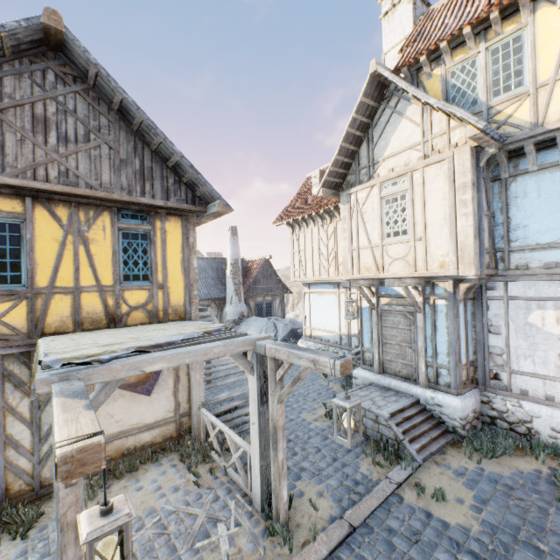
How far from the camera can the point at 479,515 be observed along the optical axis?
15.3 feet

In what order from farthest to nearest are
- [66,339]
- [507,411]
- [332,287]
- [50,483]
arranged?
[332,287]
[507,411]
[50,483]
[66,339]

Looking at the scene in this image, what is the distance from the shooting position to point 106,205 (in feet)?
20.3

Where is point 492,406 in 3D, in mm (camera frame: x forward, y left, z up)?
(7043, -5337, -3180)

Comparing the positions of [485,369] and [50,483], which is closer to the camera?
[50,483]

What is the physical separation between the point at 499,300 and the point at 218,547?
25.9 ft

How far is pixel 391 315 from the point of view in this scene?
8414 mm

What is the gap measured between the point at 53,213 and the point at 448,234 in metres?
8.79

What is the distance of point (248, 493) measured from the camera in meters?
5.26

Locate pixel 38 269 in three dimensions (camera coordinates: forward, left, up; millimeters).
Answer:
(5457, 4715, 213)

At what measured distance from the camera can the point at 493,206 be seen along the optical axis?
707 cm

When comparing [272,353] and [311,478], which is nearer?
[272,353]

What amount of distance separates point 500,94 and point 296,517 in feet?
32.1

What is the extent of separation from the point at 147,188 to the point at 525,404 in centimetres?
1021

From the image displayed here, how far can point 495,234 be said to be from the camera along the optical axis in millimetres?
7082

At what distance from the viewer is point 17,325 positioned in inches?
207

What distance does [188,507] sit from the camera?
16.4 ft

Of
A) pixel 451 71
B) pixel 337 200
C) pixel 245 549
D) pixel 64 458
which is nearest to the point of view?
pixel 64 458

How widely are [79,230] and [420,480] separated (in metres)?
8.59

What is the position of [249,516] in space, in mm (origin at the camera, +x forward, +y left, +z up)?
(4797, 517, -4055)

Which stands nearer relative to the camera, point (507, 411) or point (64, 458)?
point (64, 458)

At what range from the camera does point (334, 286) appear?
12.5 meters

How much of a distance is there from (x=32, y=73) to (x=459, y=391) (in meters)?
11.5
